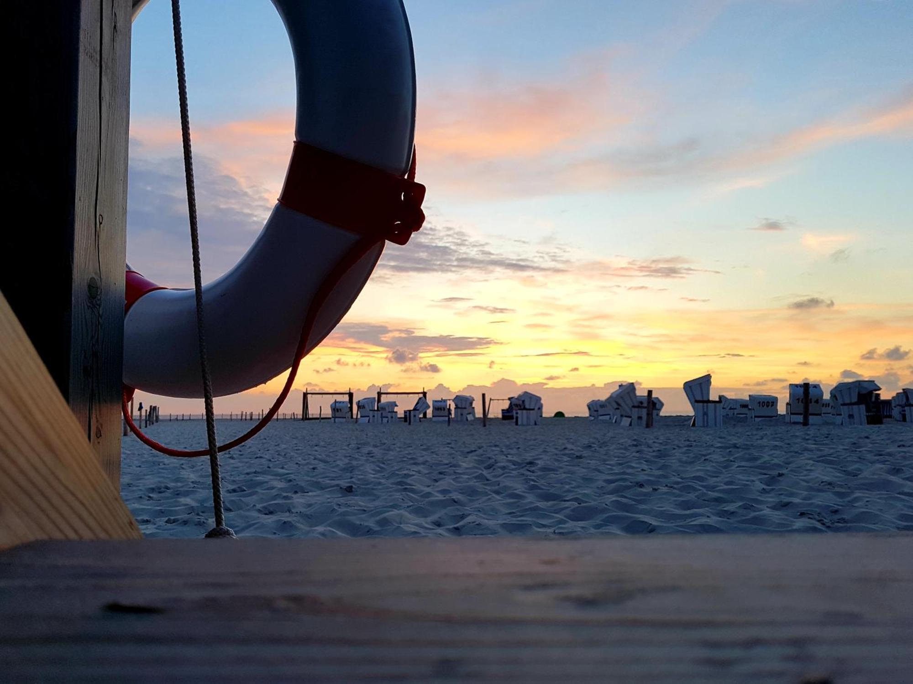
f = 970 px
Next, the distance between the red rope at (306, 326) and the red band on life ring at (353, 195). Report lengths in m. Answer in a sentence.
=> The distance from the red rope at (306, 326) to the red band on life ring at (353, 195) is 0.165 metres.
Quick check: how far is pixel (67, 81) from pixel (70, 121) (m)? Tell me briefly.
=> As the crow flies, pixel (67, 81) to pixel (70, 121) is 0.039 metres.
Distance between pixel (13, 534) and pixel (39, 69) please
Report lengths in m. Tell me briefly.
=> Straight-line distance, pixel (13, 534) to pixel (39, 69): 0.464 metres.
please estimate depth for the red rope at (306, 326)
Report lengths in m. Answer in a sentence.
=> The camera is separated from the red rope at (306, 326) by 1.156 metres.
